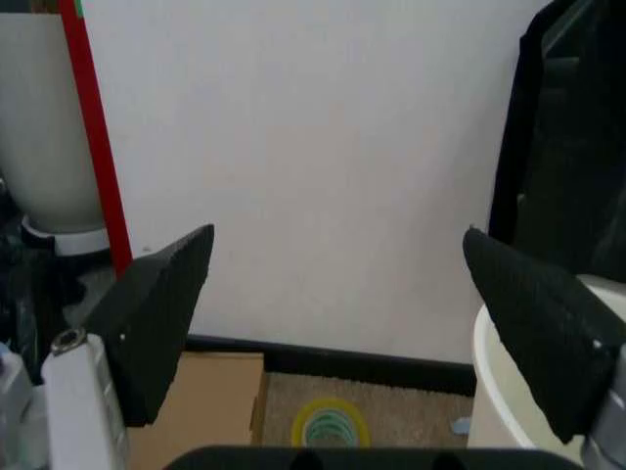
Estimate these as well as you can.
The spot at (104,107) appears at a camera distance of 494 mm.
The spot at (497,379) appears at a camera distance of 321 mm.
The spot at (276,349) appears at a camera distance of 620 mm.
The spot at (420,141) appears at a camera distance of 460 mm.
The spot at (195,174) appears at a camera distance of 512 mm.
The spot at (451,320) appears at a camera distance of 557 mm.
